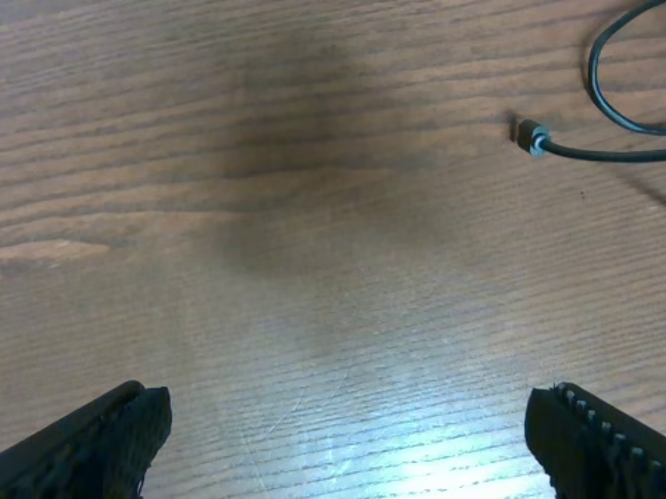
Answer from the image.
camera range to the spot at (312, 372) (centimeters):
24
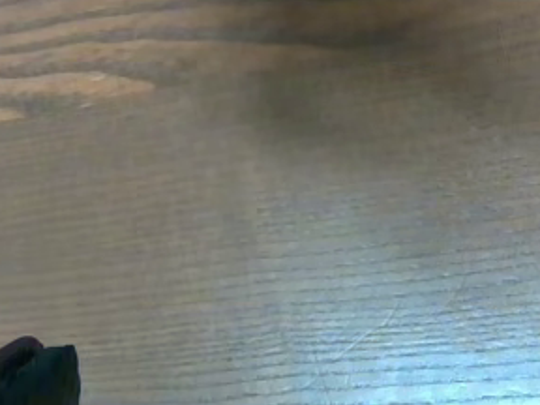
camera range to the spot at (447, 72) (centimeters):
22
